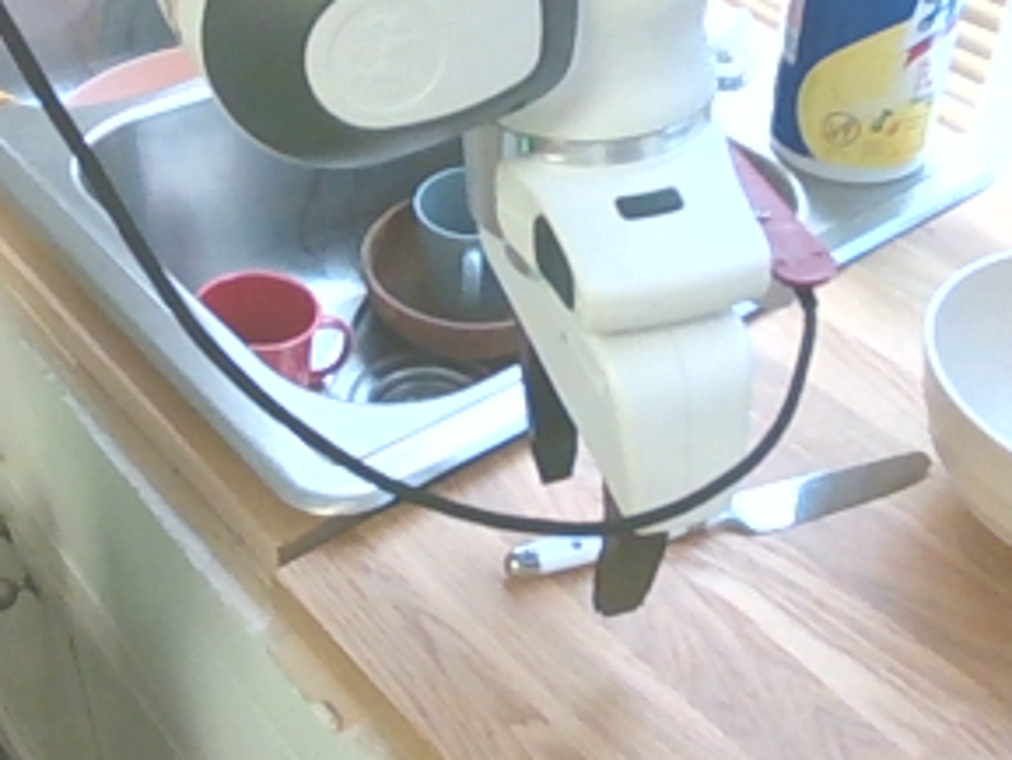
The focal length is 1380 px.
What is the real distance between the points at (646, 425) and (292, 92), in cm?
15.5
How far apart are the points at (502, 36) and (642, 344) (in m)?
0.11
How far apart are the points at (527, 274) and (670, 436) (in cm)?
12.1
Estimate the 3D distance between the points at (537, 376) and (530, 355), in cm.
1.0
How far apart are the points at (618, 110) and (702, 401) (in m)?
0.10
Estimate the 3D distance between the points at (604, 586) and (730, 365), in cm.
14.2
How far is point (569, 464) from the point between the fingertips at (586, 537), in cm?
4.1
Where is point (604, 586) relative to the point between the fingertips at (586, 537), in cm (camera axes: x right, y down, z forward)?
0.0, 0.9, -5.7
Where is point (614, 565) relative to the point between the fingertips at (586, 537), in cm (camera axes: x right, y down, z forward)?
0.3, -0.1, -6.6
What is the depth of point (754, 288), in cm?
43.3
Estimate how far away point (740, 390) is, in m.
0.44
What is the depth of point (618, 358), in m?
0.43
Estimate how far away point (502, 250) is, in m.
0.58
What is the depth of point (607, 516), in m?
0.52
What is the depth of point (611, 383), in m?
0.43
